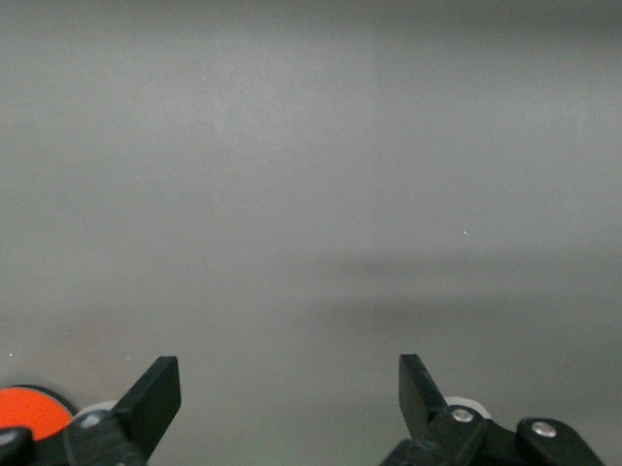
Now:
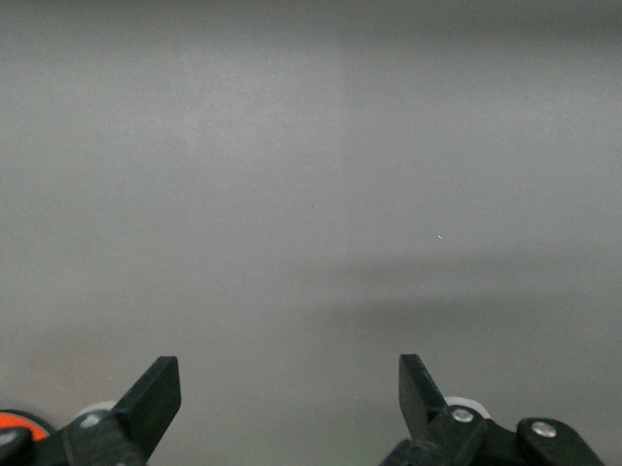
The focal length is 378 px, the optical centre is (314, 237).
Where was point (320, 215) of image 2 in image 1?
[345, 205]
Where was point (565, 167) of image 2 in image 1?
[596, 167]
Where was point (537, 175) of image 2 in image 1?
[568, 174]
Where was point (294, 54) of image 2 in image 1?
[328, 41]
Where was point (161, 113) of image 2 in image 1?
[191, 96]
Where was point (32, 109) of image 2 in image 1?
[62, 87]
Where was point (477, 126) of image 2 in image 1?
[509, 122]
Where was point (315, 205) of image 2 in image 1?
[341, 195]
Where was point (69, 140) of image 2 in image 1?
[97, 120]
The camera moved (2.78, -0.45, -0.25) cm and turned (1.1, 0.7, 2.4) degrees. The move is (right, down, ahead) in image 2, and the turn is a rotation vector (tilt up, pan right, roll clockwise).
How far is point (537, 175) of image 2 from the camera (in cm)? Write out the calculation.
Same point in image 1: (568, 174)
Lens distortion: small
Corrected for the turn = (568, 174) rotated by (-1.1, -0.7, -2.4) degrees = (558, 172)
Shift in x = 558 − 537 = 21 px
Pixels from centre = 558 − 314 = 244 px
Depth = (focal length × move right − pixels from centre × move ahead) / shift = (378 × 2.78 − 244 × (-0.25)) / 21 = (1050.84 − (-61)) / 21 = 1111.84 / 21 = 52.9 cm
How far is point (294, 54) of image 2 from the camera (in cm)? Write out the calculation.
Same point in image 1: (328, 41)
Lens distortion: small
Corrected for the turn = (328, 41) rotated by (-1.1, -0.7, -2.4) degrees = (315, 50)
Shift in x = 315 − 294 = 21 px
Pixels from centre = 315 − 314 = 1 px
Depth = (focal length × move right − pixels from centre × move ahead) / shift = (378 × 2.78 − 1 × (-0.25)) / 21 = (1050.84 − (-0.25)) / 21 = 1051.09 / 21 = 50.1 cm
